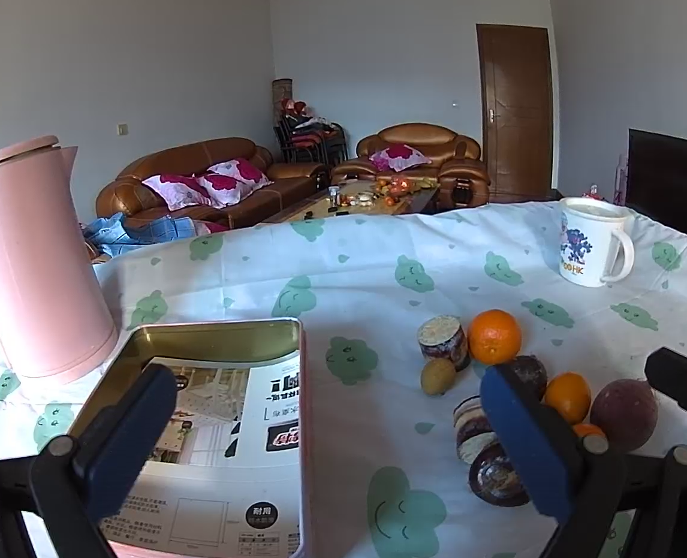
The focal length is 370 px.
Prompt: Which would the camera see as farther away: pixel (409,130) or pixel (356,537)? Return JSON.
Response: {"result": "pixel (409,130)"}

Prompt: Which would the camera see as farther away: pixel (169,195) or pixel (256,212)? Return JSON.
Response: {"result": "pixel (256,212)"}

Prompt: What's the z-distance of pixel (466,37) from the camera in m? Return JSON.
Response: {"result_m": 3.38}

